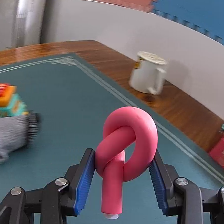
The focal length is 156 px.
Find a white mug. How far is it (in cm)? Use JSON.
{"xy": [148, 75], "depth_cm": 40.8}
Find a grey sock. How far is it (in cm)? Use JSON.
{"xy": [6, 136], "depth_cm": 16.3}
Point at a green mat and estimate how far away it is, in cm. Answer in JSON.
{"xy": [59, 111], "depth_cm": 28.8}
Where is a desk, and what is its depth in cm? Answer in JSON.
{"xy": [182, 108], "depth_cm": 42.9}
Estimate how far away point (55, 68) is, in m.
0.417
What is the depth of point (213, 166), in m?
0.272
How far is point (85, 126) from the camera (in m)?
0.277
